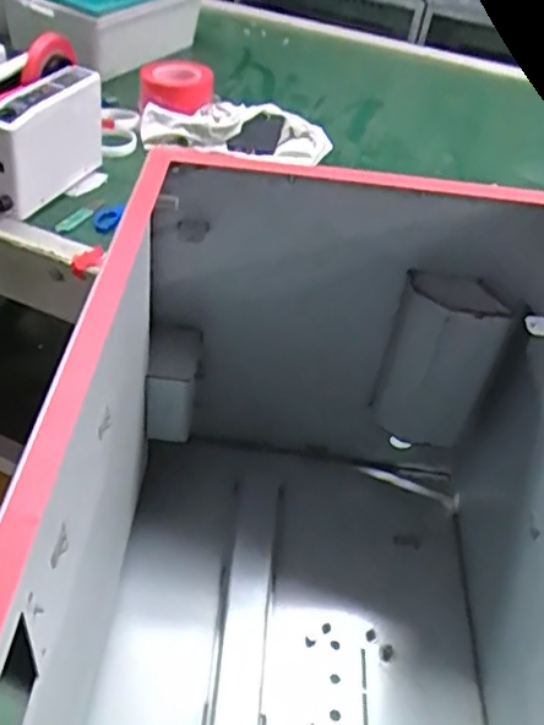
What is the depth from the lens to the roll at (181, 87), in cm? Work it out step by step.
Edge pixels: (139, 87), (213, 87)
Actual span across the view: about 11.6 cm
Apparent span = 213 - 139 = 74 px
Focal length: about 720 px
Distance = focal length * actual span / apparent span = 720 * 11.6 / 74 = 112.9 cm
